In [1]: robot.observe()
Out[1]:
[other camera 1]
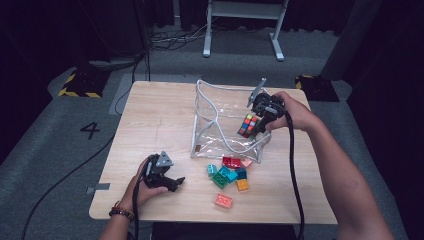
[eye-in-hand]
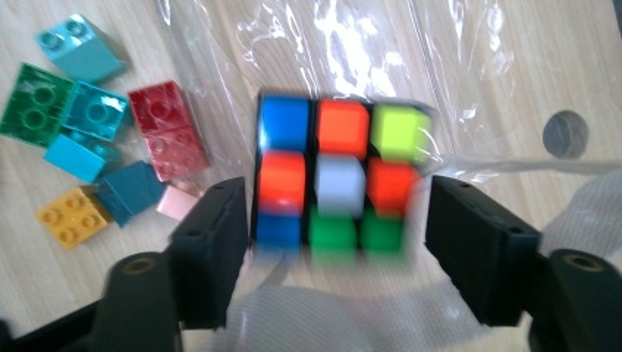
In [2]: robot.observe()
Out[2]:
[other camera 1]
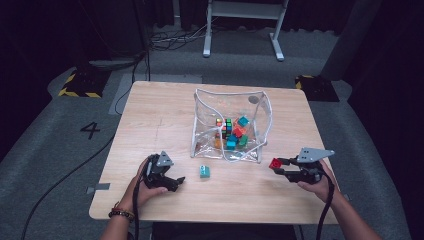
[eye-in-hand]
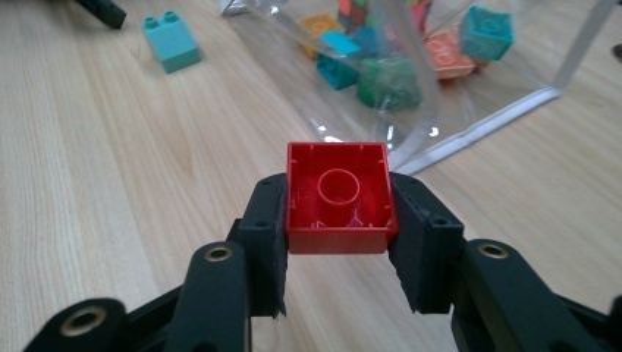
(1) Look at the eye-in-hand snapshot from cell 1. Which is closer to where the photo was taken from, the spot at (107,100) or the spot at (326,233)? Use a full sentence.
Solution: Between the spot at (107,100) and the spot at (326,233), the one closer to the camera is the spot at (326,233).
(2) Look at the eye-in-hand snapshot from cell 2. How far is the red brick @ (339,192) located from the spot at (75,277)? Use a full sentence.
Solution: The estimated distance from the spot at (75,277) to the red brick @ (339,192) is 149mm.
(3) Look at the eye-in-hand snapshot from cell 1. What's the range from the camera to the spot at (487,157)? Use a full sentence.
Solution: The camera is separated from the spot at (487,157) by 284mm.
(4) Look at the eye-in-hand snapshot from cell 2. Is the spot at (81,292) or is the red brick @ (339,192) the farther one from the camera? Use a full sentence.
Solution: Between the red brick @ (339,192) and the spot at (81,292), the one that lies farther from the camera is the spot at (81,292).
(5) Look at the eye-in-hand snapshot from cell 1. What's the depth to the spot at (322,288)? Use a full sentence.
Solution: Relative to the camera, the spot at (322,288) sits at a depth of 263mm.
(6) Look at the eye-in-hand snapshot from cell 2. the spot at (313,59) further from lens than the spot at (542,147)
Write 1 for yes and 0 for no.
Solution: 1
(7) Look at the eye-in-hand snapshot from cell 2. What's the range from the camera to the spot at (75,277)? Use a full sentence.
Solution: The estimated depth of the spot at (75,277) from the camera is 163mm.
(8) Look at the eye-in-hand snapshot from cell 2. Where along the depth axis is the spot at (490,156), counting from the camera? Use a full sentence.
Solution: The picture puts the spot at (490,156) at a depth of 217mm.
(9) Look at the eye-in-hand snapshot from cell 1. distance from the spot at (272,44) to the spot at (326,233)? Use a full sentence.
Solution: The direct distance between the spot at (272,44) and the spot at (326,233) works out to 170mm.
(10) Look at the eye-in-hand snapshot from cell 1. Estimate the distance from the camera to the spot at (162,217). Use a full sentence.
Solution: Along the camera's viewing axis, the spot at (162,217) is 239mm out.
